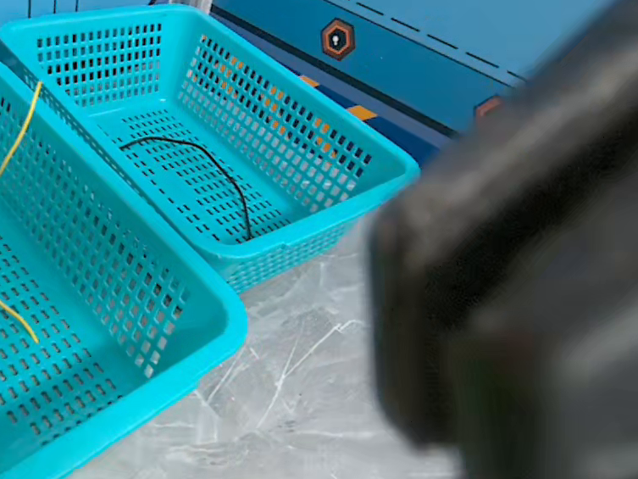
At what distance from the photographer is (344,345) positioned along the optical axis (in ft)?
1.67

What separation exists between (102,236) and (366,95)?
0.44 meters

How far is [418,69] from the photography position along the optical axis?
27.85 inches

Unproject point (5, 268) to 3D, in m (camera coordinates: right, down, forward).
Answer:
(-0.251, 0.023, 0.413)

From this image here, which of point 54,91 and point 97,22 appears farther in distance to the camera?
point 97,22

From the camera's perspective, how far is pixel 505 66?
0.67 metres

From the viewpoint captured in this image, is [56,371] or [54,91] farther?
[54,91]

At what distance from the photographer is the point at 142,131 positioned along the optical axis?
24.68 inches

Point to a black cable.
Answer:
[186,142]

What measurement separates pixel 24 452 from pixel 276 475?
16.8 cm

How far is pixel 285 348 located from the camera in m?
0.48

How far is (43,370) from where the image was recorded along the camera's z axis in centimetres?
37.1

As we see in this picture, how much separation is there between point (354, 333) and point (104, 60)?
37.8cm

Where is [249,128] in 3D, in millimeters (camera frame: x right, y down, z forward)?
(-82, -117, 649)

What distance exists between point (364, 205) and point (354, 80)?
0.32 m

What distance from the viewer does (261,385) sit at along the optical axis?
0.44 meters

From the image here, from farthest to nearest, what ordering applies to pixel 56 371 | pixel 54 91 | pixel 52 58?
pixel 52 58, pixel 54 91, pixel 56 371

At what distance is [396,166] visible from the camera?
552 mm
